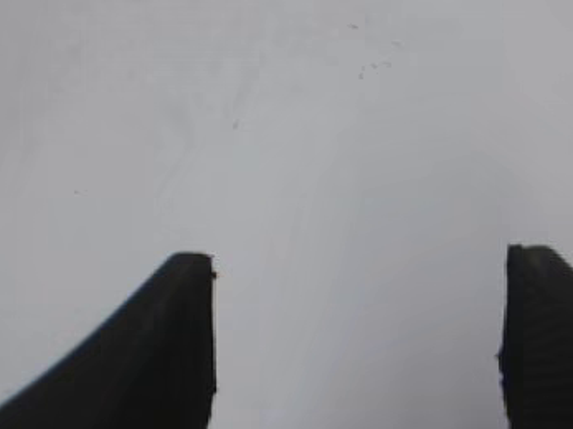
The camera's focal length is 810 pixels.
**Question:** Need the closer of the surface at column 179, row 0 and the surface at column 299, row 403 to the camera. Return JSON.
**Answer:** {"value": "surface at column 299, row 403"}

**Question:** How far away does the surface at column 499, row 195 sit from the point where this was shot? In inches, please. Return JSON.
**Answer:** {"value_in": 16.4}

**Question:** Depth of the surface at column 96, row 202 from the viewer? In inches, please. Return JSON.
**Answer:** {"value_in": 17.0}

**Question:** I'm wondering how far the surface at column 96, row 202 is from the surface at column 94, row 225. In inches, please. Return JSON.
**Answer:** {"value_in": 0.6}

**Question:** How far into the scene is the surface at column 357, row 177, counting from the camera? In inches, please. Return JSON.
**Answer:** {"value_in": 16.8}

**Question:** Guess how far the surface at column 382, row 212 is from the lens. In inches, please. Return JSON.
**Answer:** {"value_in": 16.4}

